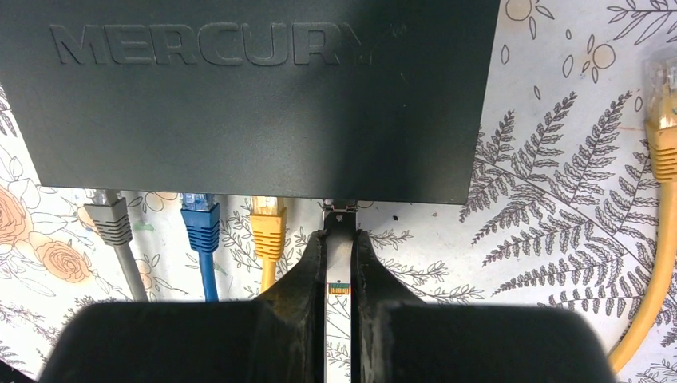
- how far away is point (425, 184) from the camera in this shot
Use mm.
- 113 millimetres
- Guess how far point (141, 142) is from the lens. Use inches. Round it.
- 5 inches
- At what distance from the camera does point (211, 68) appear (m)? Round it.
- 0.11 metres
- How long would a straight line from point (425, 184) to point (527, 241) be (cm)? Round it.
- 7 centimetres
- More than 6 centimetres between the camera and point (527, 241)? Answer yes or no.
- yes
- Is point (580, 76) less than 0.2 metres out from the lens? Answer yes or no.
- yes
